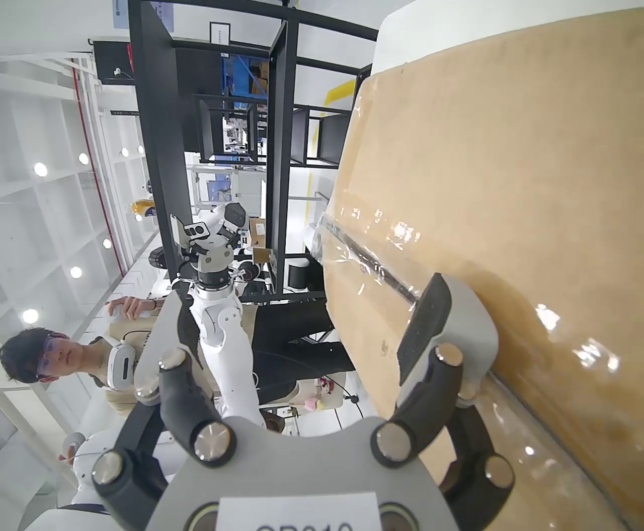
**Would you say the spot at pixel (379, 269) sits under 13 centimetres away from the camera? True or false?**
False.

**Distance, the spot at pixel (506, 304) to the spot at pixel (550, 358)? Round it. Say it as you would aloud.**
Two centimetres.

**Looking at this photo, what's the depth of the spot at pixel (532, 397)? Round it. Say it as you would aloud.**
Eight centimetres.

